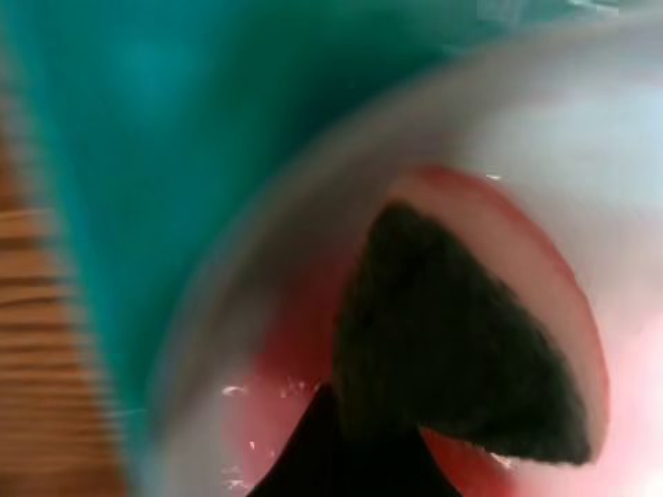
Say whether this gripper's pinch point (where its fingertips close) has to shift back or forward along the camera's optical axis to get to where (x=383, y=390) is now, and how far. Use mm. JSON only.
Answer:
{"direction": "back", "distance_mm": 19}

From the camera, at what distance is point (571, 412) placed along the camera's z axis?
0.089 metres

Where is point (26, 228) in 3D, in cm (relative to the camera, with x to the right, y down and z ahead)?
(-6.9, -0.5, 10.5)

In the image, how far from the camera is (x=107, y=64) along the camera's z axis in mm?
87

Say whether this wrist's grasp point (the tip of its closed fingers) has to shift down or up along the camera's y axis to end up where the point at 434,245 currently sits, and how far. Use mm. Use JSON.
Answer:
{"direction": "up", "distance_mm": 35}

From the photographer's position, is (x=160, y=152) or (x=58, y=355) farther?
(x=58, y=355)

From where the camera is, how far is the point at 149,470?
0.123 meters

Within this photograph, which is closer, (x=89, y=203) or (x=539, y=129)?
(x=539, y=129)

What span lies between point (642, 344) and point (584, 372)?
0.013 m

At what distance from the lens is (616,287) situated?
84 millimetres

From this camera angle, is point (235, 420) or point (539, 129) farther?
point (235, 420)

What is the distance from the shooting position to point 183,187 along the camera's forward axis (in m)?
0.092

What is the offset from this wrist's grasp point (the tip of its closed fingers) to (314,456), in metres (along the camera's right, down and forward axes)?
(-0.007, -0.004, -0.031)

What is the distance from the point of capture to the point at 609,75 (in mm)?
73

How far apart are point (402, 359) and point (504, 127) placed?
45 millimetres

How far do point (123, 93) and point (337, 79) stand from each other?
4.2 cm

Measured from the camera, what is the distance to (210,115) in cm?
8.7

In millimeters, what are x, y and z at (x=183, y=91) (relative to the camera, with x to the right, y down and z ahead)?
(-28, -29, 86)

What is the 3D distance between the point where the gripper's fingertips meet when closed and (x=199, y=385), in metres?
0.037

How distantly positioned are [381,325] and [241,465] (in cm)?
6.1

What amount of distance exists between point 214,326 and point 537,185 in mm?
72

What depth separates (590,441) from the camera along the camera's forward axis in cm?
9.3

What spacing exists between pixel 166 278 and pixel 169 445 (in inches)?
1.87

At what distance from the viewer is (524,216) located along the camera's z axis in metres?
0.083

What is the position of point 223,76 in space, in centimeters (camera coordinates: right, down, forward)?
(-2.0, -3.2, 8.4)
